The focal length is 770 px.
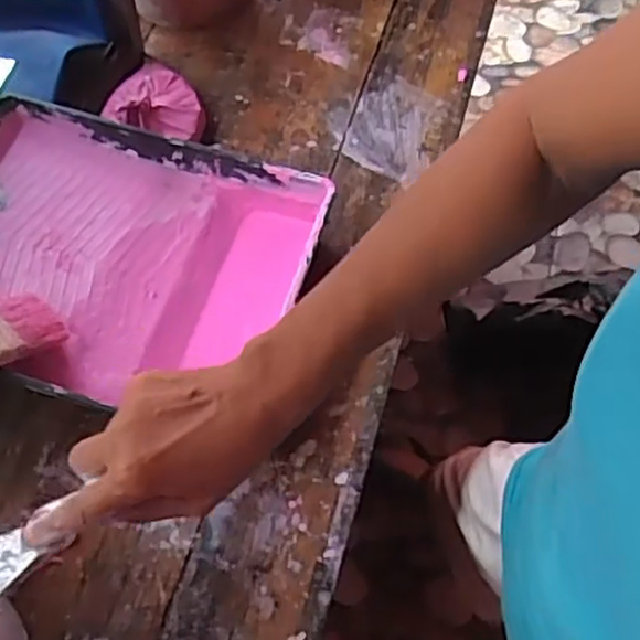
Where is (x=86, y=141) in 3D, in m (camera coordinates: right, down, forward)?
(-0.238, -0.182, 0.758)

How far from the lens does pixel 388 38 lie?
0.936 metres

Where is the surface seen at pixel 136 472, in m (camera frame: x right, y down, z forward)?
(-0.094, 0.077, 0.387)

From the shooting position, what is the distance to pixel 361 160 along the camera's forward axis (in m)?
0.840

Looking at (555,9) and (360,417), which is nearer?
(360,417)

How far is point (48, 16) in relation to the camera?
0.854 meters

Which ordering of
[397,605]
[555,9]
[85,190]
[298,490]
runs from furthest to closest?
[555,9] > [397,605] > [85,190] > [298,490]

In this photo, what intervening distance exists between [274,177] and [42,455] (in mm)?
332

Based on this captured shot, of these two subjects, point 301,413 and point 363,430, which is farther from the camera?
point 363,430

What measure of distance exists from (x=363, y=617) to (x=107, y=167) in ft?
2.907

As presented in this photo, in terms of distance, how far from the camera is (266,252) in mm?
754

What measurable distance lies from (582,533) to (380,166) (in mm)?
586

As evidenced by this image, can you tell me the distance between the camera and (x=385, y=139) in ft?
2.803

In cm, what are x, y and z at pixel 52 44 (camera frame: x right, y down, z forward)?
(-30.3, -31.2, 83.4)

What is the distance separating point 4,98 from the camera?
29.30 inches

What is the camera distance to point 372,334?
0.417m

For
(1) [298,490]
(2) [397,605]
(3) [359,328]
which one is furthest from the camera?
(2) [397,605]

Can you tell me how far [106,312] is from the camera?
68.9cm

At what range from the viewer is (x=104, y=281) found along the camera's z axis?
2.305 feet

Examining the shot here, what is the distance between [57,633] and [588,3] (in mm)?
2067

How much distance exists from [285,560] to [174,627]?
10.0 cm

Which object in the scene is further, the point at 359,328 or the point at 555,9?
the point at 555,9

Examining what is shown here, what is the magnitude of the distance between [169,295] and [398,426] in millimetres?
881
